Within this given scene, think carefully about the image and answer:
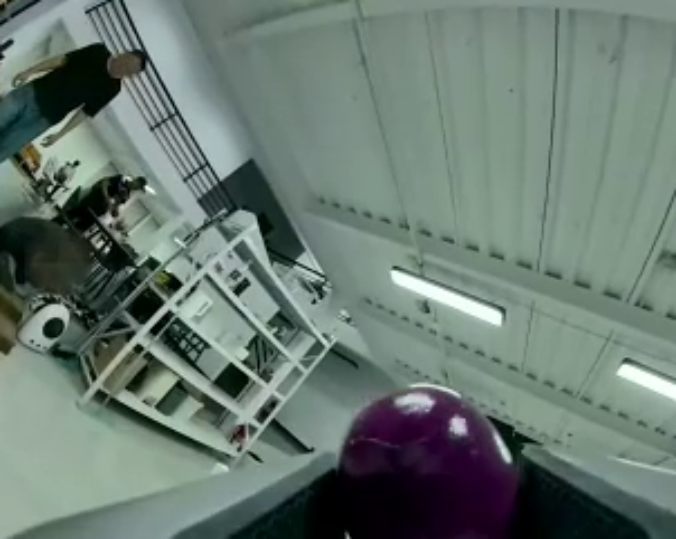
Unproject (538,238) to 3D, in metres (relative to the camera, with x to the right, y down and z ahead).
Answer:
(1.396, -0.241, 2.110)

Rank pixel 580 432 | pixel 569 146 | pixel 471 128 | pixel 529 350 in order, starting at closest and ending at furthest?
pixel 569 146 → pixel 471 128 → pixel 529 350 → pixel 580 432

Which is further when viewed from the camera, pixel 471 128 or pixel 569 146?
pixel 471 128

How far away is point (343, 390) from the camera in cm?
609.4

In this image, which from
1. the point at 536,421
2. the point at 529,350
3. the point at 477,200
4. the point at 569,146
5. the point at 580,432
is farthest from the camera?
the point at 536,421

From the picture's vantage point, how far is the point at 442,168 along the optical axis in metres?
2.345

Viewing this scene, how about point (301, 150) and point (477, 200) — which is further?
point (301, 150)

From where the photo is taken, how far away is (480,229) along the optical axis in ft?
8.133

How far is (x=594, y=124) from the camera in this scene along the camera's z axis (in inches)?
52.62

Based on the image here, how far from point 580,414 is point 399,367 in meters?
3.278

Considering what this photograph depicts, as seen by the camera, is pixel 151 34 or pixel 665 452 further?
pixel 151 34

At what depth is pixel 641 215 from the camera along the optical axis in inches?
55.75

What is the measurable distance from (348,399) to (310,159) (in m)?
4.274

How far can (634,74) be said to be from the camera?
103.7cm

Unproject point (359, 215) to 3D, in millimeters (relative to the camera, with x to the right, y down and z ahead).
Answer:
(212, -567, 3574)

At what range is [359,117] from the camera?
2.576 meters

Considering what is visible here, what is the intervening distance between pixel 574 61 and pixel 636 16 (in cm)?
36.8

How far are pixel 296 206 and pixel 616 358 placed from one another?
3702mm

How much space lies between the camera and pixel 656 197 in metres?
1.288

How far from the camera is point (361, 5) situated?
164.4 centimetres

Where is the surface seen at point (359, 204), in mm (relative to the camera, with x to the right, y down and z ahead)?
(203, -663, 3456)

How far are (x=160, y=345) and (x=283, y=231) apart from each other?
7.129 metres

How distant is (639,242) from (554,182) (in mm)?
661
